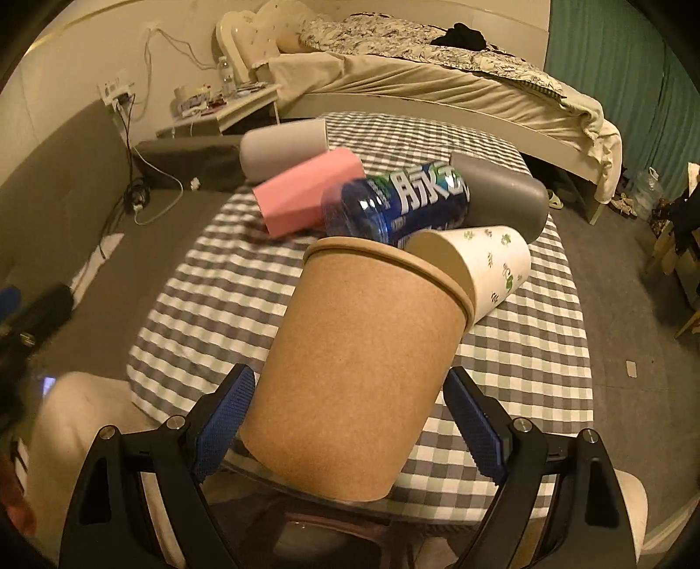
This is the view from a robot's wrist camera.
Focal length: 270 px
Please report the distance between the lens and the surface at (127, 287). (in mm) 483 mm
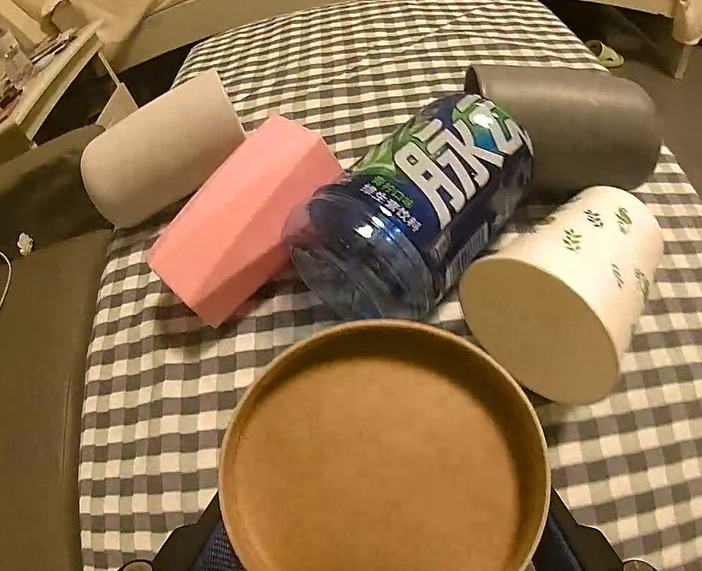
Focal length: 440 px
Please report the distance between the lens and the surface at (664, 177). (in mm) 231 mm
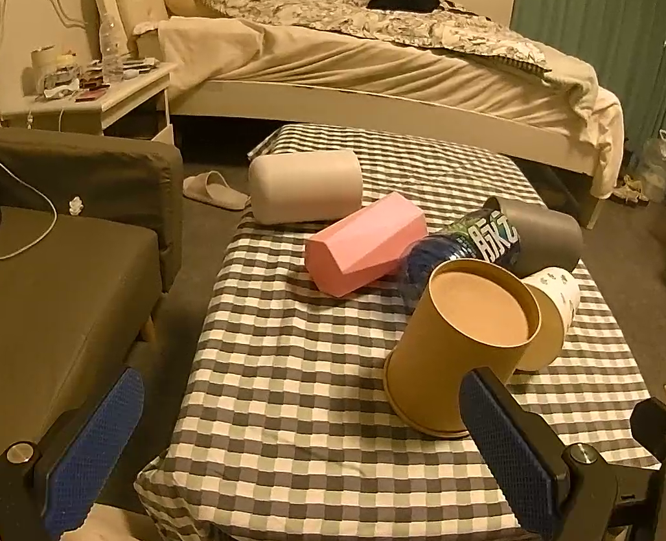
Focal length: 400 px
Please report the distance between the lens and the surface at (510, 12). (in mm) 2212 mm
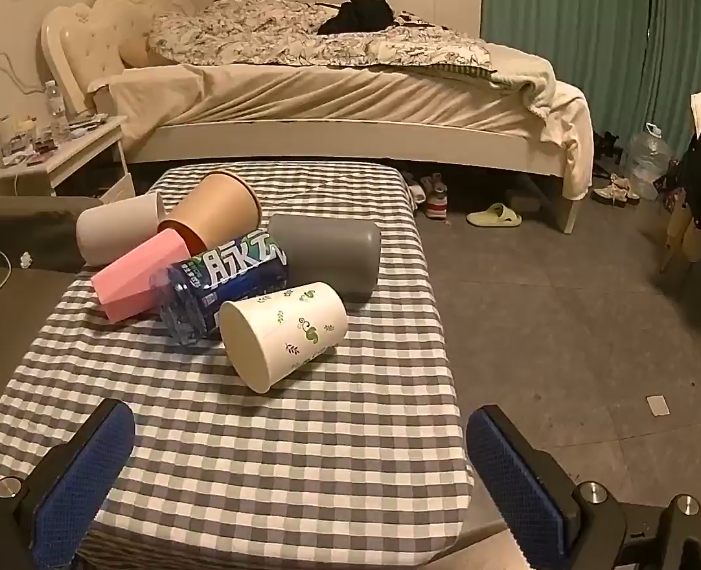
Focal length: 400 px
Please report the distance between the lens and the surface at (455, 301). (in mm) 1174 mm
